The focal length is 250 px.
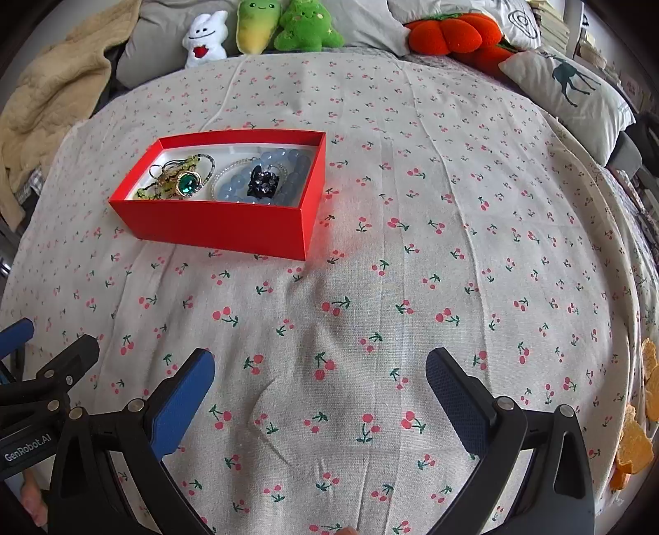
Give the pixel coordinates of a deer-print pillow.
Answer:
(572, 93)

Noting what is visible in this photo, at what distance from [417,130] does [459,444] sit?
0.339 meters

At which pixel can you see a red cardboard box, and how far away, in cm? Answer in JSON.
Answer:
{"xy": [222, 223], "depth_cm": 16.3}

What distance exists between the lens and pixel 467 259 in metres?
0.180

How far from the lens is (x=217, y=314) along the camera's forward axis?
0.552 ft

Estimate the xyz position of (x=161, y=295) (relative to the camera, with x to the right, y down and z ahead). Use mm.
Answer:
(-130, 14, 175)

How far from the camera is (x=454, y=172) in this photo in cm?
22.8

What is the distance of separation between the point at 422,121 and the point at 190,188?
1.014 ft

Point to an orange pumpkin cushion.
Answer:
(451, 36)

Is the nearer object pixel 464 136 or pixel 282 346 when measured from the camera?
pixel 282 346

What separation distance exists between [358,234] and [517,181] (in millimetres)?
236

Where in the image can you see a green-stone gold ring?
(188,182)

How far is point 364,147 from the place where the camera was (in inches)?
9.58

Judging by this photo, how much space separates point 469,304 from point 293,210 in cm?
13.9

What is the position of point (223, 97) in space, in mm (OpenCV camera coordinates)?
(-162, -293, 310)

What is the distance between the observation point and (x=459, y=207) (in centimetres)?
20.7

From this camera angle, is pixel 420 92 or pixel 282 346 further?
pixel 420 92

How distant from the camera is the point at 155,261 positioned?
7.46 inches

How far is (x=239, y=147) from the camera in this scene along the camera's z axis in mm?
196

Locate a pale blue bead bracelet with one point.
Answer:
(288, 172)

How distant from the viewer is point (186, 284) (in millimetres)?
178
